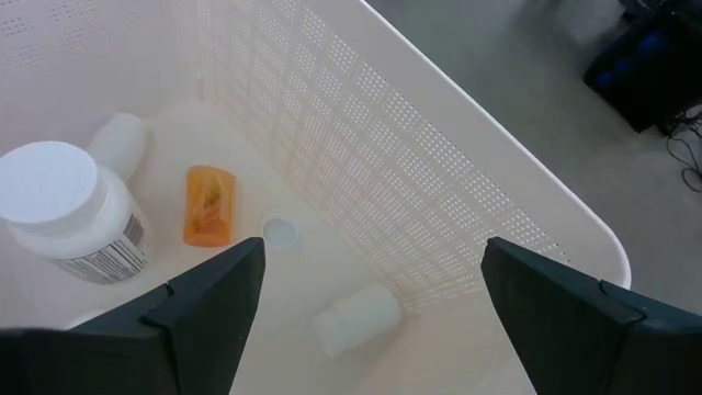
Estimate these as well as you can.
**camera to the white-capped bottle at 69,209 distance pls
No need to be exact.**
Roughly 18 cm.

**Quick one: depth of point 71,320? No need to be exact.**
Roughly 27 cm.

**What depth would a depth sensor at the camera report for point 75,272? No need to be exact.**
Roughly 23 cm.

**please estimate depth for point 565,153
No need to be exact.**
Roughly 178 cm.

